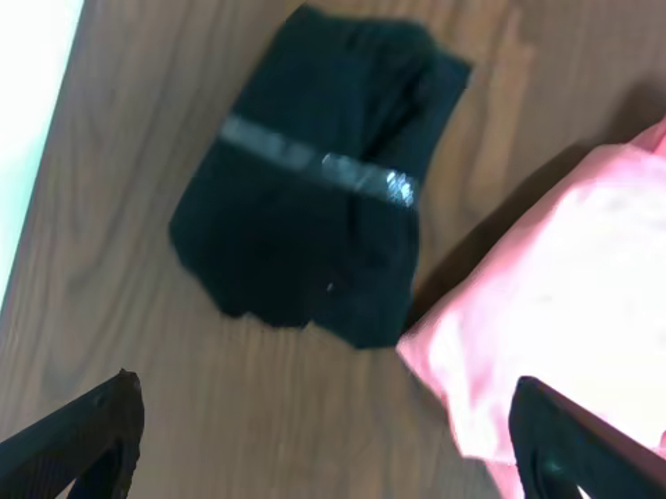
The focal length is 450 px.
TCP to the black cloth at (297, 248) along tool axis	135 millimetres
L/R offset to the black cloth at (297, 248)	15 millimetres to the left
